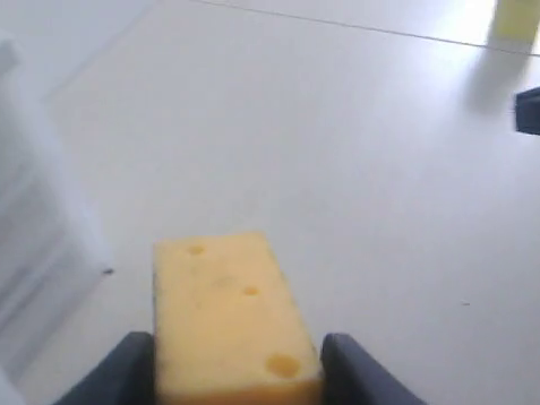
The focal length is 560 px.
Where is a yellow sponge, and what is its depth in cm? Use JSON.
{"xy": [233, 338], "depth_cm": 11.5}
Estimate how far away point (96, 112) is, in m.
0.71
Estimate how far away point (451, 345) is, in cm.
44.4
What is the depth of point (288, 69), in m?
0.73
